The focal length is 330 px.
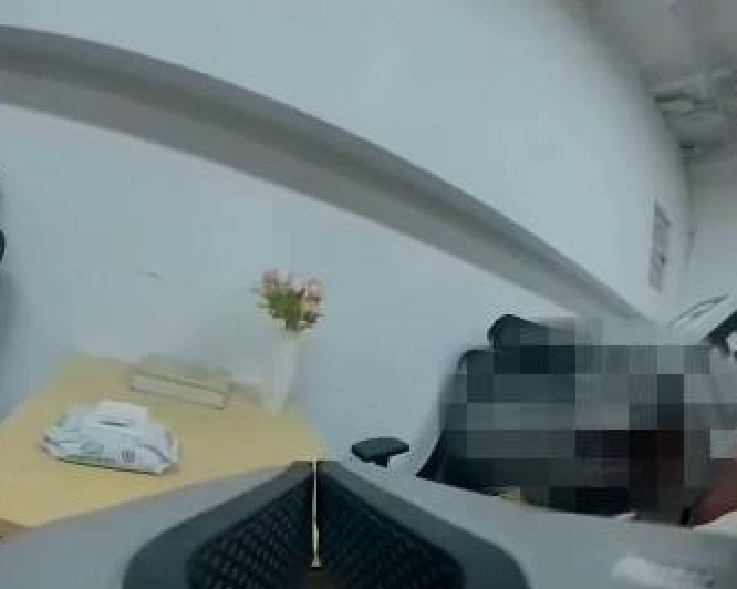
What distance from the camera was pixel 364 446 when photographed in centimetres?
95.6

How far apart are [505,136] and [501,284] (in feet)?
1.930

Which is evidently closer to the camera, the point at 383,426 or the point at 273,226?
the point at 273,226

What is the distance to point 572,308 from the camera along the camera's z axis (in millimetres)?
1684

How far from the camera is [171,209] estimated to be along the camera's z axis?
780mm

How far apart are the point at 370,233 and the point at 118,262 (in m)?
0.748

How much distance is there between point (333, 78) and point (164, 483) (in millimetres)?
970

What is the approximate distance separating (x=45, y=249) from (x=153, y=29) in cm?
61.9

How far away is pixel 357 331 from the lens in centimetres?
107.8

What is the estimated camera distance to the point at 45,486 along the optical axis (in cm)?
27.3

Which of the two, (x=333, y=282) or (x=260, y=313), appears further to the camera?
(x=333, y=282)

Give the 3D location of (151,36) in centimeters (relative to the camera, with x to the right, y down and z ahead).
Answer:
(-48.9, -61.8, 57.1)

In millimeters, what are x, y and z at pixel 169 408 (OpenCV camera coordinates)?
(-425, 249, 620)

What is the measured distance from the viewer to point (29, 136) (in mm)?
568

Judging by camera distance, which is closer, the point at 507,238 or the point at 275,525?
the point at 275,525

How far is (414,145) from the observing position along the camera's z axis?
3.058 feet

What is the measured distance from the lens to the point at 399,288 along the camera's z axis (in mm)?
1139

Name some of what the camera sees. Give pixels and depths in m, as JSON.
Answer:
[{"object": "wet wipes pack", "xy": [109, 437], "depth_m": 0.377}]
